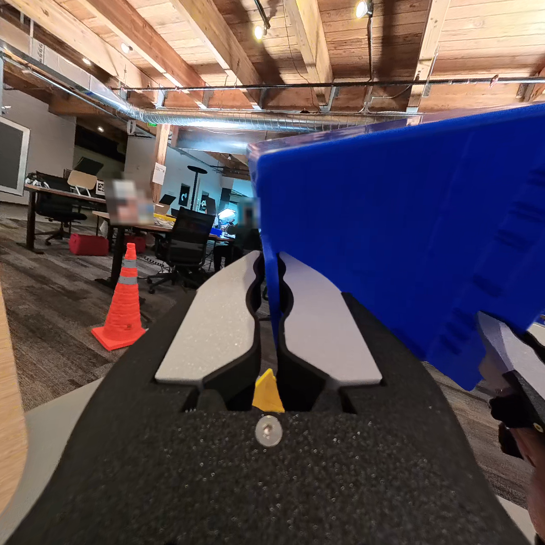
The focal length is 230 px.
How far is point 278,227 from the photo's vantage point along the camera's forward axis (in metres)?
0.19

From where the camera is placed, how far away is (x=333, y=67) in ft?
10.67

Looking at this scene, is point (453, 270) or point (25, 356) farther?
point (25, 356)

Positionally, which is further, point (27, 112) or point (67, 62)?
point (27, 112)

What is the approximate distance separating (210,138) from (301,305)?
5.81m

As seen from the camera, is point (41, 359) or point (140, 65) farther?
point (140, 65)

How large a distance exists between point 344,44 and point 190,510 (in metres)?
4.14

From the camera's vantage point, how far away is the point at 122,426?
2.10 inches

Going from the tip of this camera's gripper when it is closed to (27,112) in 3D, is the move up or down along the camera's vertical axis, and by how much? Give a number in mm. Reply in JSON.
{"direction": "up", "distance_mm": 3431}

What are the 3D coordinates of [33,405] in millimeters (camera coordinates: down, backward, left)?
(600, -1031, 1079)

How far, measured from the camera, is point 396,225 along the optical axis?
20.2cm

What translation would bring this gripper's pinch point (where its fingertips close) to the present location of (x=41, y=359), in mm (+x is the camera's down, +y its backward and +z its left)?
(505, -1158, 1311)

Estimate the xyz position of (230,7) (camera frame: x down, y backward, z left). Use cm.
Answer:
(-317.7, -274.5, 50.9)

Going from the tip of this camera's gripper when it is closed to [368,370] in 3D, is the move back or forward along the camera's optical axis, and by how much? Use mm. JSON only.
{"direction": "back", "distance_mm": 78}

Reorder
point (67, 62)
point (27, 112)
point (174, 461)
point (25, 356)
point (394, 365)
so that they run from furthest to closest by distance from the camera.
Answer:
point (27, 112) > point (67, 62) > point (25, 356) > point (394, 365) > point (174, 461)

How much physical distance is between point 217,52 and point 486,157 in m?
4.05

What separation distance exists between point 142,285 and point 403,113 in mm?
4123

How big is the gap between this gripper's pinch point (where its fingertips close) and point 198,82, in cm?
553.4

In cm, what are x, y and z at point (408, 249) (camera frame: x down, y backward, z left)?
(-2.2, -21.6, -12.9)

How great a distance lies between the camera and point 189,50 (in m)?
3.60

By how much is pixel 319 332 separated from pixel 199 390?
4.0 centimetres

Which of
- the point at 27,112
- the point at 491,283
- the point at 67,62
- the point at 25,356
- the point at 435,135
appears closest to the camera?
the point at 435,135

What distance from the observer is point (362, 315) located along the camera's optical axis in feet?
0.28

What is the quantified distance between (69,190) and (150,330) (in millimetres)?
4586

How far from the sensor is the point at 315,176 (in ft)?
0.57

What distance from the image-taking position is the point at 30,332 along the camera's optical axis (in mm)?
1502

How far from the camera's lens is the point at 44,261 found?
284.1cm
